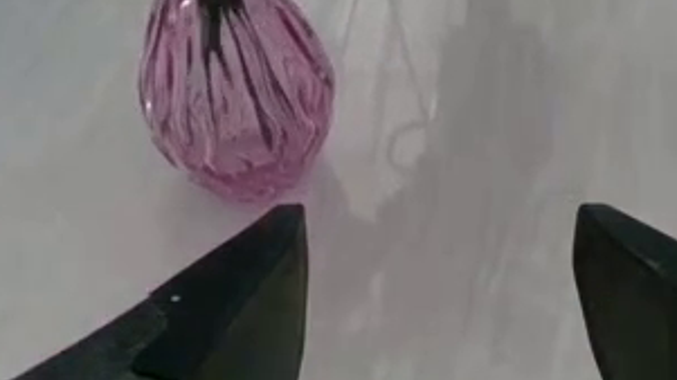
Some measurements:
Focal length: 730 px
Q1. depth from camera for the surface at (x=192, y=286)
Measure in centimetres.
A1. 8.0

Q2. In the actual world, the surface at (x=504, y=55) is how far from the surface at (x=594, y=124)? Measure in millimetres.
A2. 49

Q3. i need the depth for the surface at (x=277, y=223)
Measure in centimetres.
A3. 9.9

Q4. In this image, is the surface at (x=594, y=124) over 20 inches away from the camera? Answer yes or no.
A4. No.

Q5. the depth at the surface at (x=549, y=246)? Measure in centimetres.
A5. 22.8

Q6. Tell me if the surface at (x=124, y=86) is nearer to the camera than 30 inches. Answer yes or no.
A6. Yes.

